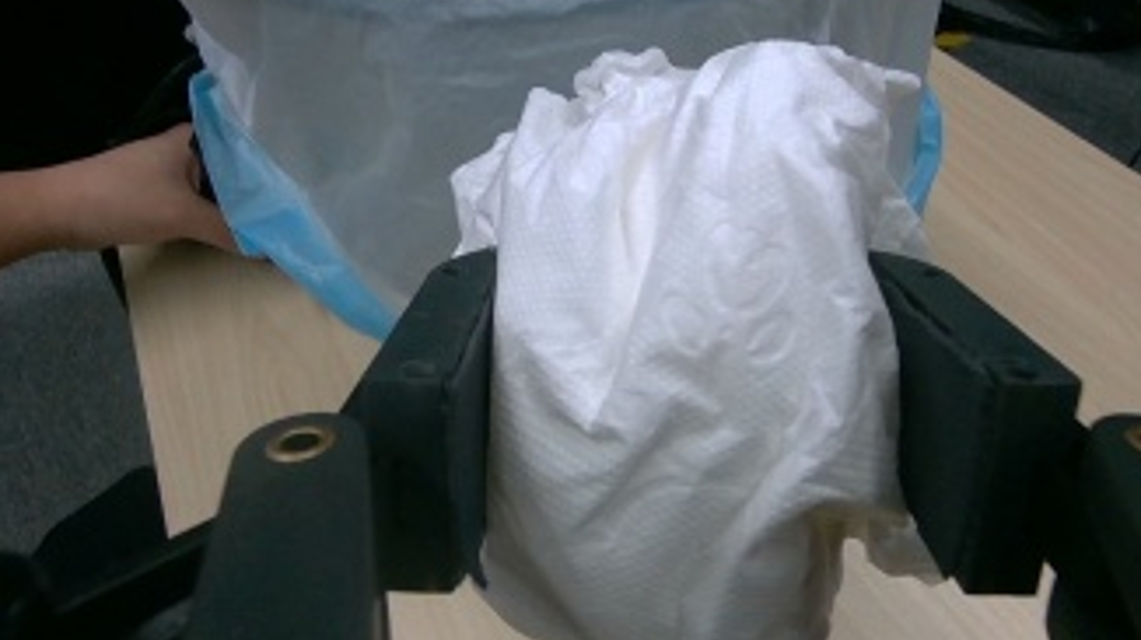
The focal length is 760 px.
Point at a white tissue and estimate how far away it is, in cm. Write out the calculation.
Pixel: (684, 201)
Edge pixels: (496, 373), (894, 349)
Size in pixels = √((894 - 496)² + (373 - 349)²) = 399 px
Real size ≈ 4.3 cm
Depth = focal length · real size / size in pixels = 760 · 4.3 / 399 = 8.2 cm
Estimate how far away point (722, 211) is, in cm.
8.2
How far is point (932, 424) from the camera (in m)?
0.08
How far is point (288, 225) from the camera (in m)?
0.27
